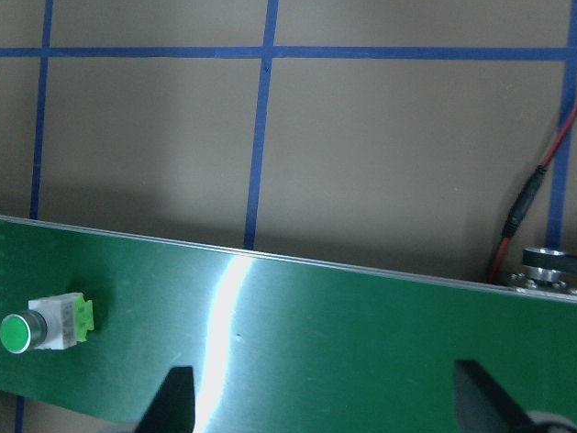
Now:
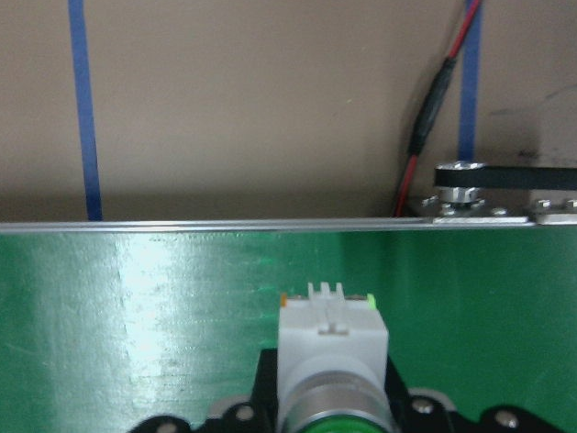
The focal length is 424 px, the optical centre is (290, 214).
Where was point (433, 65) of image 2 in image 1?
[528, 170]
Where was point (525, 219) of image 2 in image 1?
out of view
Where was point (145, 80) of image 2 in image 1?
[302, 157]
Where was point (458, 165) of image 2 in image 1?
[543, 250]
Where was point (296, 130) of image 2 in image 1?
[410, 206]
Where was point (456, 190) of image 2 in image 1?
[540, 270]
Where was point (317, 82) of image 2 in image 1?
[432, 172]
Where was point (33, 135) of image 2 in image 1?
[216, 185]
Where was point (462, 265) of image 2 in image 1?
[538, 328]
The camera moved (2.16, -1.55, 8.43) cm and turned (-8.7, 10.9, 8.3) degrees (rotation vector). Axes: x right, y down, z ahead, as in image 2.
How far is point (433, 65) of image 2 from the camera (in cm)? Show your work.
Same point in image 1: (528, 170)
Lens distortion: small
With the camera's turn undone = (528, 170) rotated by (8.7, -10.9, -8.3) degrees = (424, 83)
Parallax in y = 83 − 65 = 18 px
Pixels from centre = 83 − 214 = -131 px
Depth = (focal length × move down − pixels from centre × move ahead) / parallax = (424 × (-1.55) − (-131) × 8.43) / 18 = (-657.2 − (-1104.33)) / 18 = 447.13 / 18 = 24.8 cm
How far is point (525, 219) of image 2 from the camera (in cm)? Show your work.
Same point in image 1: out of view, so can't triangulate
Depth ≈ 19.6 cm
